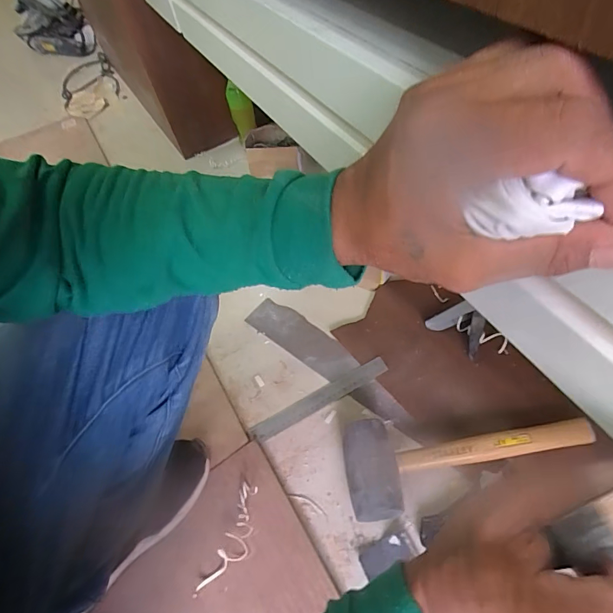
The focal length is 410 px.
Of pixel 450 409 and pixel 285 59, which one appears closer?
pixel 285 59

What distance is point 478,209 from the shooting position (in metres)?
0.158

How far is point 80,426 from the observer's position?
352mm

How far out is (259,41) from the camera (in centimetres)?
38.1

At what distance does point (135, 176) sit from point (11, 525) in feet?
0.895

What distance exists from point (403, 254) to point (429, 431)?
1.646 feet

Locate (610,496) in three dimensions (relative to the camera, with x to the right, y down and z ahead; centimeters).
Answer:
(13.4, 8.3, 18.2)

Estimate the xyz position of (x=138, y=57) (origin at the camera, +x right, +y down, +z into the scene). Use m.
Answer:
(-0.395, -0.591, 0.946)

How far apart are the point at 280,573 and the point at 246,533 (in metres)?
0.062

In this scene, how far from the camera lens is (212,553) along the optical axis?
56.2cm

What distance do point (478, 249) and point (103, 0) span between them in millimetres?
1106

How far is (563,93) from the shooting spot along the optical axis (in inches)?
4.95

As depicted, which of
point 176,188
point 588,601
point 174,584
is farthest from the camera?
point 174,584

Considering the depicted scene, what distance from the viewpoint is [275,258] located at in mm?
241

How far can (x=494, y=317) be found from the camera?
0.258 metres

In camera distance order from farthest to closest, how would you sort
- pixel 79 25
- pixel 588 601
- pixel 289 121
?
1. pixel 79 25
2. pixel 289 121
3. pixel 588 601

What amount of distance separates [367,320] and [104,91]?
1220 mm

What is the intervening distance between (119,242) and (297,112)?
21.5cm

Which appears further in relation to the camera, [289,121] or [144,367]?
[289,121]

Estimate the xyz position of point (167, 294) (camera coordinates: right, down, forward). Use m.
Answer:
(-0.100, -0.010, 0.306)

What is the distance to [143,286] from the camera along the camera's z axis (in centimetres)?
29.2

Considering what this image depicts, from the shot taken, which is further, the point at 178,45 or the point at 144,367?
the point at 178,45

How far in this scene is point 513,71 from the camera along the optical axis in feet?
0.453
